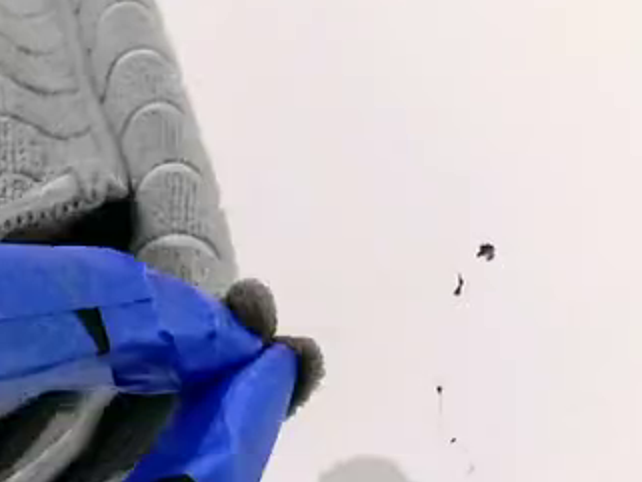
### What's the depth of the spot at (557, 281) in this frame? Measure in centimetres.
~16.2 cm

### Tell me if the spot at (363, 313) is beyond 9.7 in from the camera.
nope

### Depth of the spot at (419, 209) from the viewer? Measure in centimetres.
~18.6 cm

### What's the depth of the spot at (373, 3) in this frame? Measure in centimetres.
~21.7 cm

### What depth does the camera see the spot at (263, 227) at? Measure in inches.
~8.2 in

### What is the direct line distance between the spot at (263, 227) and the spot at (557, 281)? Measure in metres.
~0.073 m

